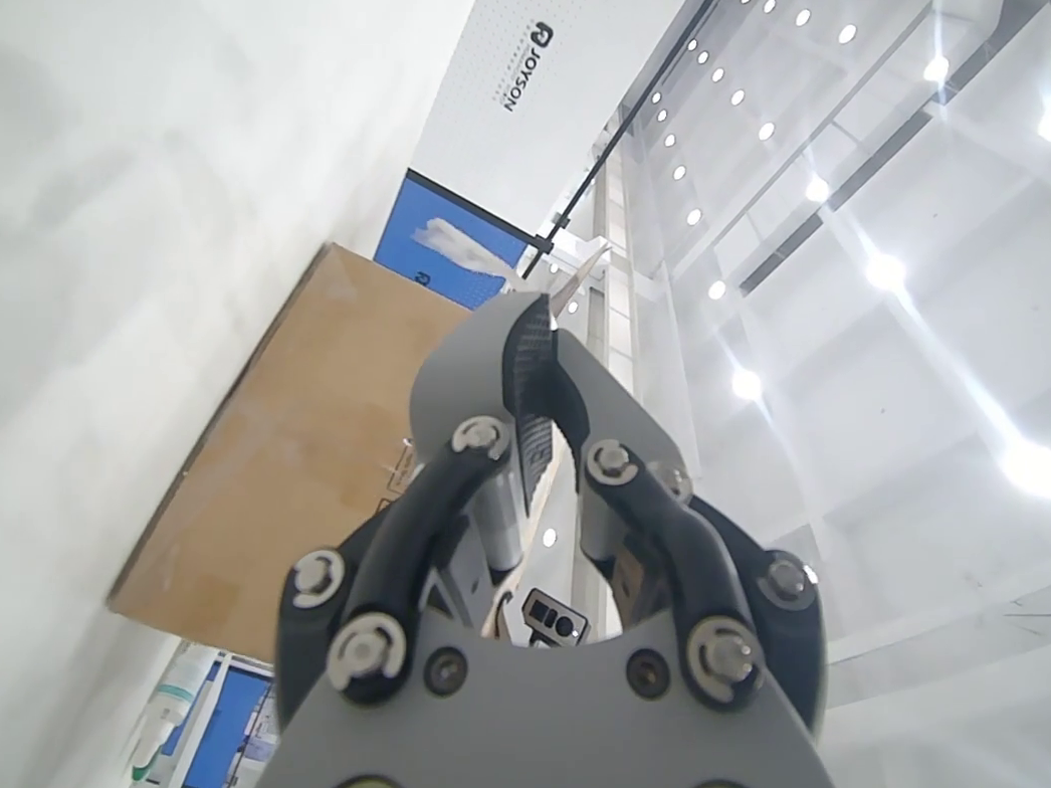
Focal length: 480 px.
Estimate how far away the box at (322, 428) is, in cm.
26.2
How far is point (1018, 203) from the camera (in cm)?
411.0
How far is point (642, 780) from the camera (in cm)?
5.2
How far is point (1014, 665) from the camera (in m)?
3.09
